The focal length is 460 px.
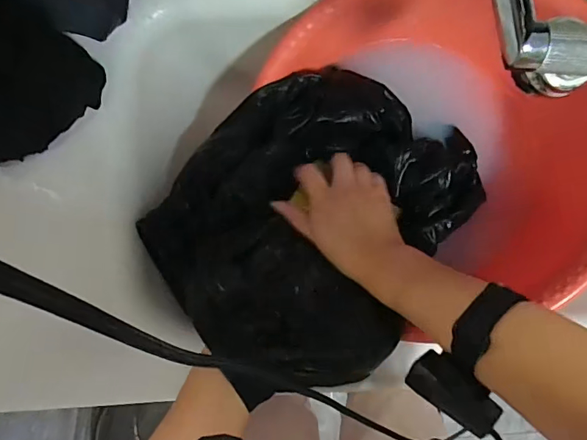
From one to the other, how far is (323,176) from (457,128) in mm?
170

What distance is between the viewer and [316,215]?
0.45 metres

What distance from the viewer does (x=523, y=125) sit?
47.4 centimetres

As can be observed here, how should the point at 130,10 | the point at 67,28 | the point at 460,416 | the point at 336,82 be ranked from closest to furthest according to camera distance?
1. the point at 460,416
2. the point at 67,28
3. the point at 130,10
4. the point at 336,82

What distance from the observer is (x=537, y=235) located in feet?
1.56

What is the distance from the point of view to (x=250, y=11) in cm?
48.7

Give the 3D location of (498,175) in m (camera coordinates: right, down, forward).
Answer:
(0.222, -0.048, 0.498)

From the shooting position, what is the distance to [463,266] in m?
0.52

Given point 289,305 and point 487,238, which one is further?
point 487,238

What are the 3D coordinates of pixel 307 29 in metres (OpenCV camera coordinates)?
(0.014, -0.190, 0.461)

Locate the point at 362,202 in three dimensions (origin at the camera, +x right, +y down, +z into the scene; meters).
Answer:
(0.066, -0.017, 0.444)

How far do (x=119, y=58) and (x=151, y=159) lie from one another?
10.4cm

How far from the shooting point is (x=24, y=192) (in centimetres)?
43.7

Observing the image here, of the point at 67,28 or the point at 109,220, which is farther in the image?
the point at 109,220

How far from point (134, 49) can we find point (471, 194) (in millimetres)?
379

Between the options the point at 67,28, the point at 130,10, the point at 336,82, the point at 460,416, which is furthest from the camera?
the point at 336,82

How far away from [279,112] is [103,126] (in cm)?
17.3

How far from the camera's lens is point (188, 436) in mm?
345

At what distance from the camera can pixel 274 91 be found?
485 millimetres

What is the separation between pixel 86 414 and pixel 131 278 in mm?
909

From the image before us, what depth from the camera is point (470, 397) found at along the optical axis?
352 millimetres

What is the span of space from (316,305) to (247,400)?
0.10 metres

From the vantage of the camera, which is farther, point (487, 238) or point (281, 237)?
point (487, 238)
